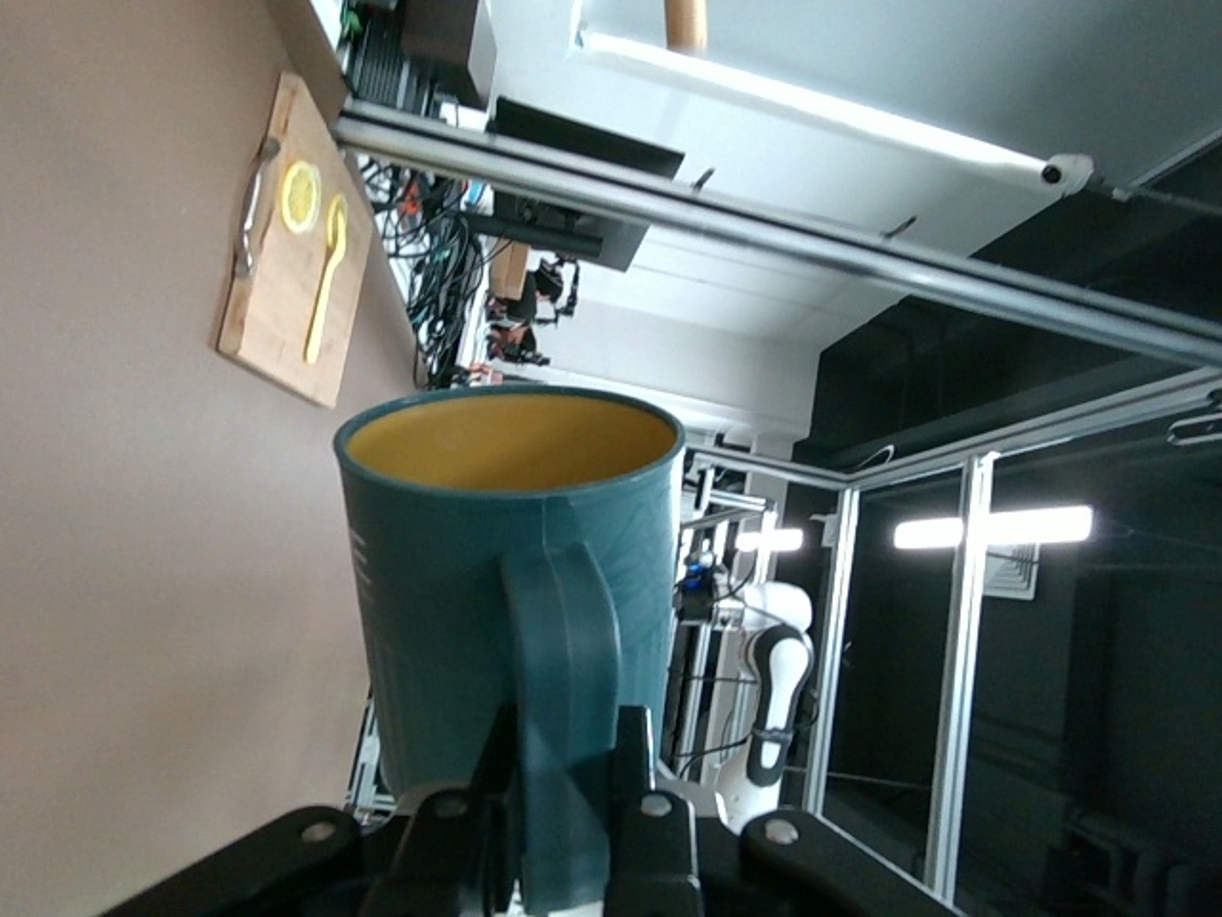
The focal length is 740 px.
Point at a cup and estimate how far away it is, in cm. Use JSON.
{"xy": [516, 511], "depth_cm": 13.6}
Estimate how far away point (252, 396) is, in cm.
68.6
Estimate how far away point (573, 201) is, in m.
0.776
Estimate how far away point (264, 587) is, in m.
0.832
